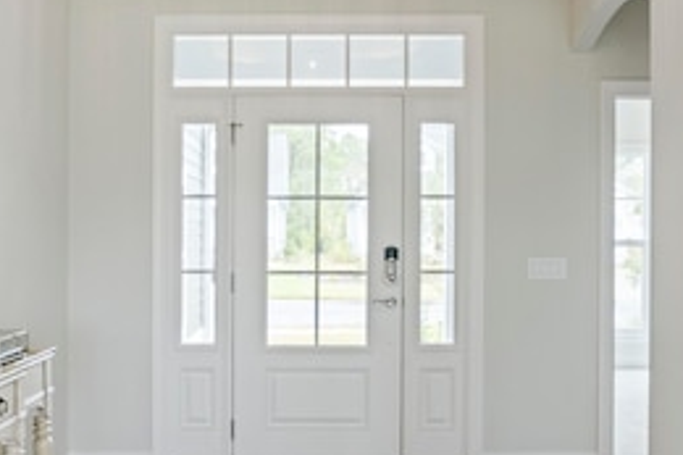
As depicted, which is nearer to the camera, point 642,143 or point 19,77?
point 19,77

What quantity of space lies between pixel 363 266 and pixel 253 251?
2.01 ft

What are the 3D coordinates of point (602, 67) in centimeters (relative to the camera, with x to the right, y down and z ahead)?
(144, -88, 471)

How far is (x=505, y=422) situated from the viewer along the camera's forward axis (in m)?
4.66

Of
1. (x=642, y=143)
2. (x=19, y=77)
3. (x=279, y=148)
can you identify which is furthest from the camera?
(x=642, y=143)

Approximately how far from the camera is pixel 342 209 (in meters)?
4.62

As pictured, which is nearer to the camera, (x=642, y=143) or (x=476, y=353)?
(x=476, y=353)

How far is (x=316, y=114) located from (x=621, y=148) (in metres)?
3.97

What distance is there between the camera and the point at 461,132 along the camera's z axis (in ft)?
15.3

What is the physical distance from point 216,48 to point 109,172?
0.91 metres

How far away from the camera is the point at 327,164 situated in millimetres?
4627

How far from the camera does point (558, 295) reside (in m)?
4.68

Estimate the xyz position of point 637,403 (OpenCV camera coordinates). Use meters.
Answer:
(2.31, 1.38, 6.71)

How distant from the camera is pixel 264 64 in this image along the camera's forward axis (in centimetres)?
464

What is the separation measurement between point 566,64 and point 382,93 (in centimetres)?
103

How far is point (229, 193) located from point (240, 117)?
1.39 feet

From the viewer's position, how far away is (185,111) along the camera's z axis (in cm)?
462

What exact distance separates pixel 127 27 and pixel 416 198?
6.08 ft

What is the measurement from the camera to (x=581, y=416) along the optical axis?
15.4 ft

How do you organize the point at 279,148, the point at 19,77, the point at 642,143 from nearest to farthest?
the point at 19,77 → the point at 279,148 → the point at 642,143

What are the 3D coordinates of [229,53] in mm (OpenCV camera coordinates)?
(-623, -961, 4649)

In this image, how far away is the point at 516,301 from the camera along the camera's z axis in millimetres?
4667
